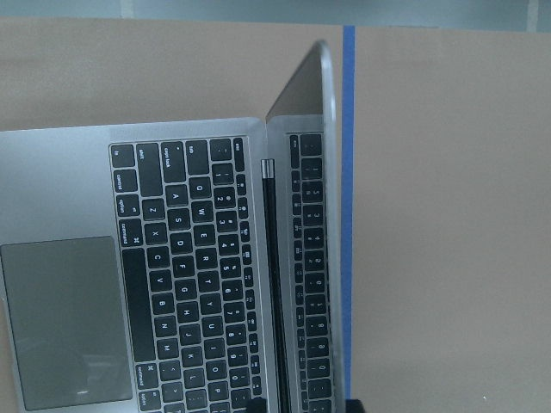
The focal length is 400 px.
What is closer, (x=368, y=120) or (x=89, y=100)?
(x=89, y=100)

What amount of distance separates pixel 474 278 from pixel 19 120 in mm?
400

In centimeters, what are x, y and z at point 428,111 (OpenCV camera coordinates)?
(12.8, -8.1, 33.6)

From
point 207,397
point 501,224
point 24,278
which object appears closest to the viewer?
point 24,278

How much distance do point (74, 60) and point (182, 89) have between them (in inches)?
3.25

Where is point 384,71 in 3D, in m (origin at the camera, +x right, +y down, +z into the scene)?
(0.089, -0.112, 0.328)

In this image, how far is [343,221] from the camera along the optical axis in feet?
1.117

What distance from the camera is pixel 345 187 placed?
0.336 metres

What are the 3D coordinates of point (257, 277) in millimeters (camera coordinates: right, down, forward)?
(-14, 56, 321)

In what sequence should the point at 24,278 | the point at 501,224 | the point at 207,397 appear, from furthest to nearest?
1. the point at 501,224
2. the point at 207,397
3. the point at 24,278

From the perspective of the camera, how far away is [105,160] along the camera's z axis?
0.298 m

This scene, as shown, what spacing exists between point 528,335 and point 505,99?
0.718ft

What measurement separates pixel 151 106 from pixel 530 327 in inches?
15.33

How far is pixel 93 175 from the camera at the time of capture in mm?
298

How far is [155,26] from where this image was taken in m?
0.306

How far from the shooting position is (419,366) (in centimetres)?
36.5

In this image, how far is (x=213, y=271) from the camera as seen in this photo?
31.5 cm

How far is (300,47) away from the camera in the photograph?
0.319 metres

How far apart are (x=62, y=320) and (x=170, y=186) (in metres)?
0.134

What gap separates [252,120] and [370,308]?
192 millimetres

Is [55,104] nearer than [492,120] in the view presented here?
Yes

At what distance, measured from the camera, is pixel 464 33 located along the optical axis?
33.1 cm
